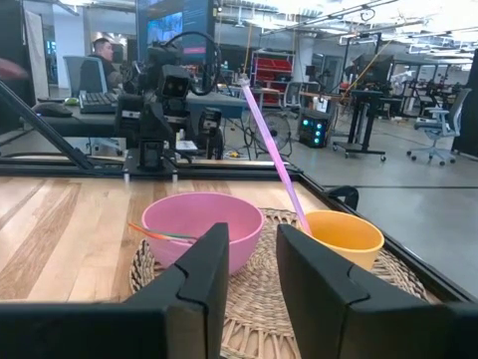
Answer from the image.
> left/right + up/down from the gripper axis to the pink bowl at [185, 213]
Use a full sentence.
The alignment correction needed for the pink bowl at [185, 213] in the gripper's own frame is 6.5 cm left and 15.2 cm down.
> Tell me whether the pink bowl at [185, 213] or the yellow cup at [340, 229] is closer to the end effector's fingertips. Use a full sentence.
The fingertips lie closer to one of the pink bowl at [185, 213] and the yellow cup at [340, 229]: the yellow cup.
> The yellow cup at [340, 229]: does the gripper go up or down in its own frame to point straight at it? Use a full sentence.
To aim directly at the yellow cup at [340, 229], the end effector must shift, in its own frame, down.
